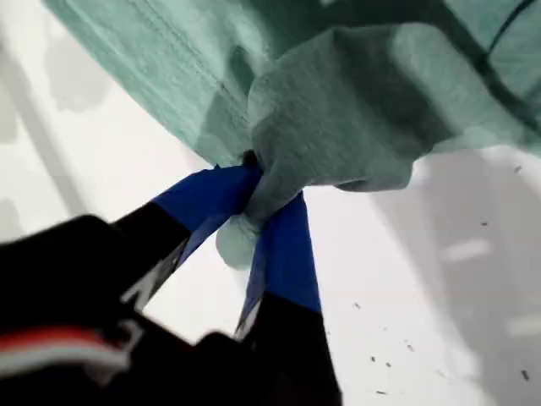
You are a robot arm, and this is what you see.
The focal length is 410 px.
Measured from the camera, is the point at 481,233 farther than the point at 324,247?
No.
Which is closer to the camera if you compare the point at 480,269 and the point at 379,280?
point at 480,269
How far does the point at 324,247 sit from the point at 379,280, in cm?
3.3
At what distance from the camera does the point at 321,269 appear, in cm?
23.3
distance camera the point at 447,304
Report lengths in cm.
20.6
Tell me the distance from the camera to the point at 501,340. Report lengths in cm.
20.1
